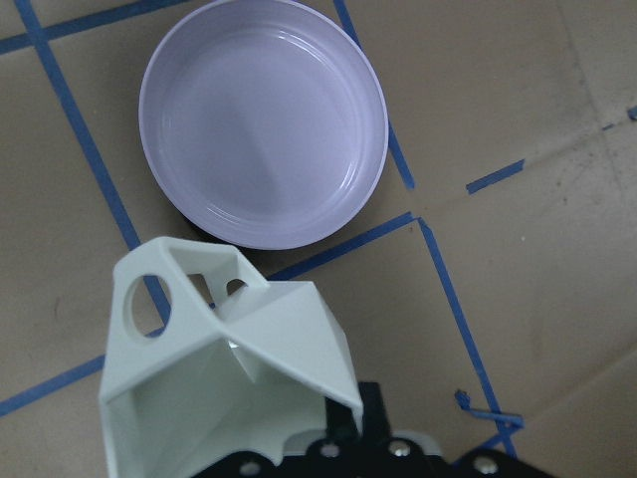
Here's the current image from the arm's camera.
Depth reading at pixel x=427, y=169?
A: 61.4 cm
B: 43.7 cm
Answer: B: 43.7 cm
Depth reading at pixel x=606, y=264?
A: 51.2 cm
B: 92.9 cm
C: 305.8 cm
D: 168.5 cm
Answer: A: 51.2 cm
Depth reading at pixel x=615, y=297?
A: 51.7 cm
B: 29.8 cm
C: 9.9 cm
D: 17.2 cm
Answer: A: 51.7 cm
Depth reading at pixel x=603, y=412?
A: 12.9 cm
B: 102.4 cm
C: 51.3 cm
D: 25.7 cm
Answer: C: 51.3 cm
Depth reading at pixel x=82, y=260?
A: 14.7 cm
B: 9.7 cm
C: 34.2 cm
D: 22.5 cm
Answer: C: 34.2 cm
